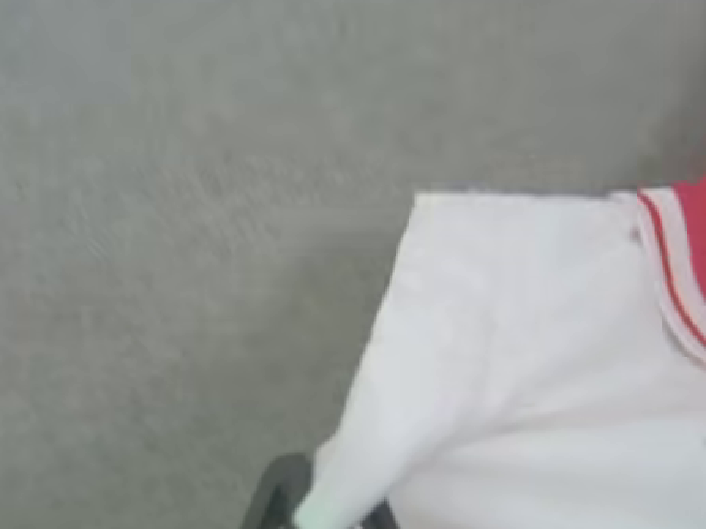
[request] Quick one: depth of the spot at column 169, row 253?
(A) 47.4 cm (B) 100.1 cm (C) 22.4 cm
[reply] (C)
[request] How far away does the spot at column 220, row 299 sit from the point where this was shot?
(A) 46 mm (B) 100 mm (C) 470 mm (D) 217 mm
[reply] (D)
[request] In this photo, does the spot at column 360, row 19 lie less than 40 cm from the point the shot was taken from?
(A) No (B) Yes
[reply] (B)
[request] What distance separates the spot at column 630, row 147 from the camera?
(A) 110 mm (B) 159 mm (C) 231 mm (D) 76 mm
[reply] (C)
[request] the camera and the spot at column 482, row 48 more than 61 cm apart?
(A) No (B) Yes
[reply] (A)
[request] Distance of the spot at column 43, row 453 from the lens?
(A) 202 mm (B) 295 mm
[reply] (A)
